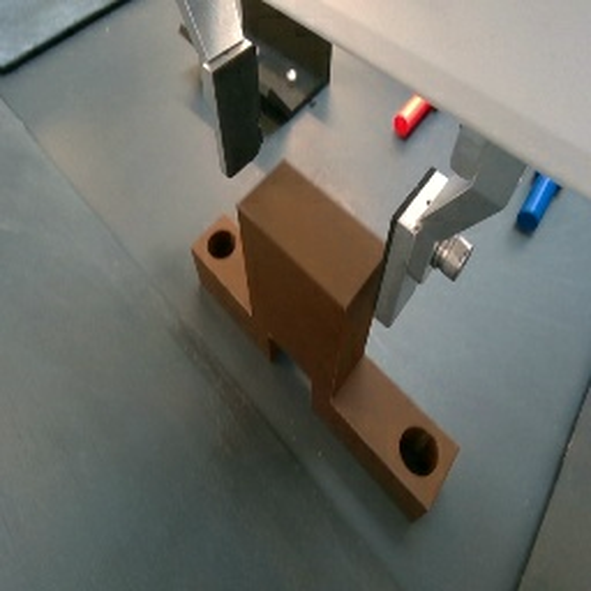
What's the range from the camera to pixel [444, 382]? Around 9 in
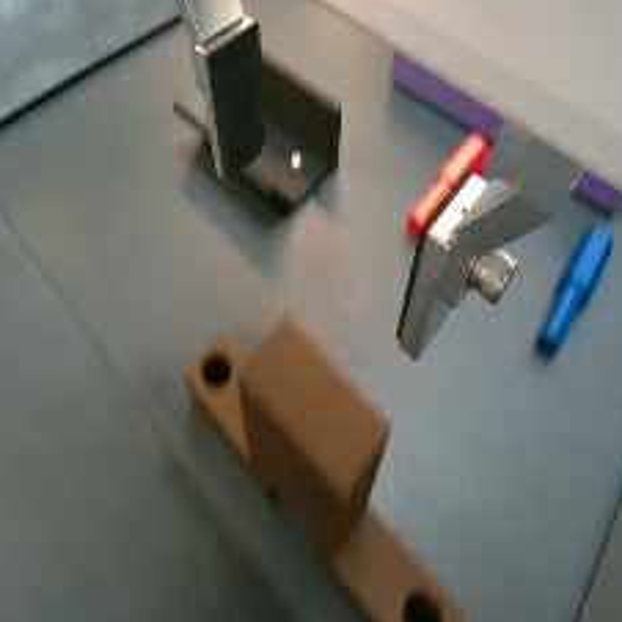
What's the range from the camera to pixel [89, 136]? Around 16 in
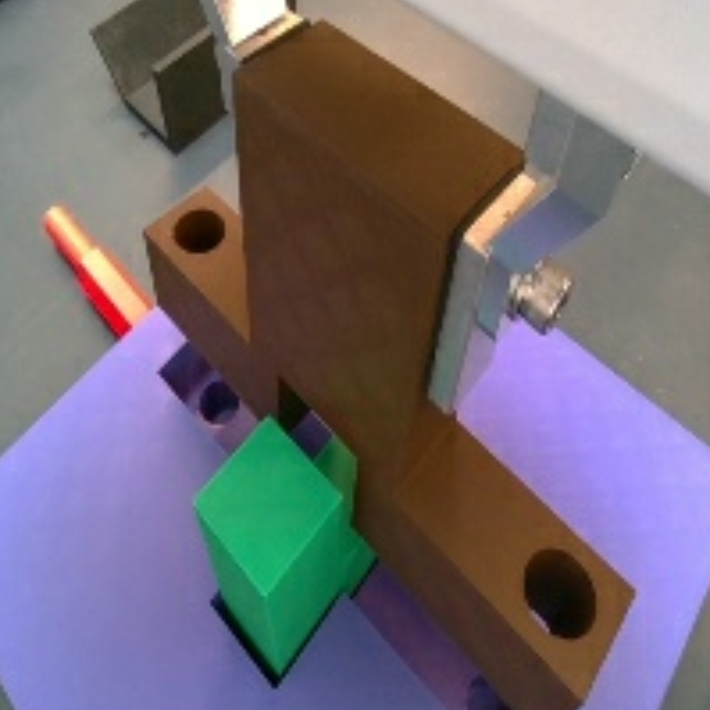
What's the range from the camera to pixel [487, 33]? Around 3 in
